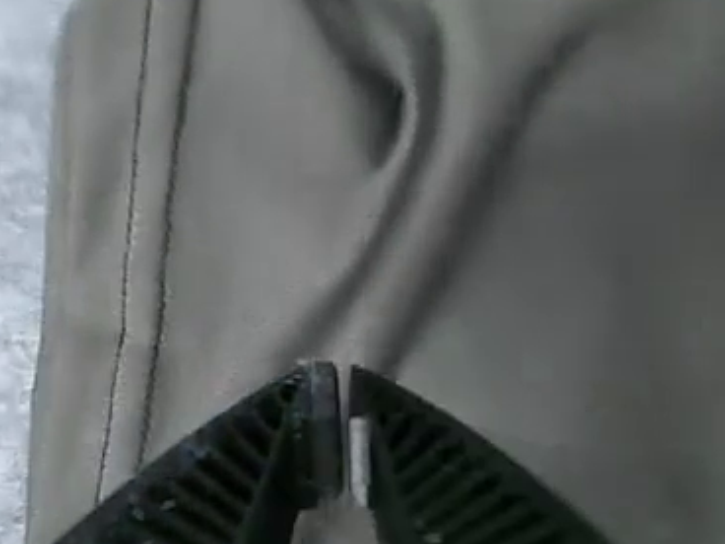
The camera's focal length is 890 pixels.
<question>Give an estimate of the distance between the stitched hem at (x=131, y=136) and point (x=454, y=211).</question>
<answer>5.9 centimetres</answer>
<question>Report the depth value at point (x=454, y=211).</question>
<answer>16.2 centimetres</answer>
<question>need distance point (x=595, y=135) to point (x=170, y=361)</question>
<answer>8.9 centimetres</answer>
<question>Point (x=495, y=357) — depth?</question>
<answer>17.5 centimetres</answer>
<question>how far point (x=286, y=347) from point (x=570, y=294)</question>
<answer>5.5 centimetres</answer>
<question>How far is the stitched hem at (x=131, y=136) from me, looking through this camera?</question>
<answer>15.7 centimetres</answer>
